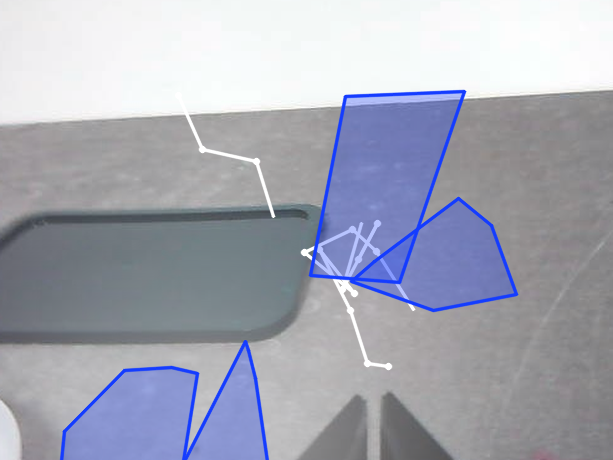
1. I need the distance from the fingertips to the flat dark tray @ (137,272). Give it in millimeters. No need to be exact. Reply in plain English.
The fingertips are 325mm from the flat dark tray @ (137,272).
